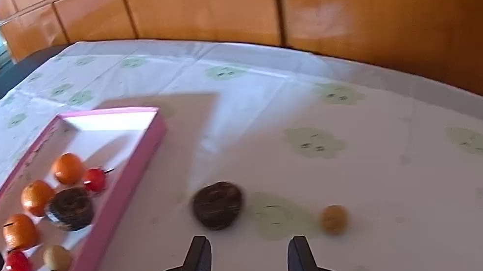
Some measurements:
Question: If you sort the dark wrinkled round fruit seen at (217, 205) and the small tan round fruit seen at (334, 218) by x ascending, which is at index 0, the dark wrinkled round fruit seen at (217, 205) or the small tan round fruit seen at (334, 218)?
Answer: the dark wrinkled round fruit

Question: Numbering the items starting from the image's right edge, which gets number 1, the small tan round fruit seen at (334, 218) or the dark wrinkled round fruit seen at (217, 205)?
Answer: the small tan round fruit

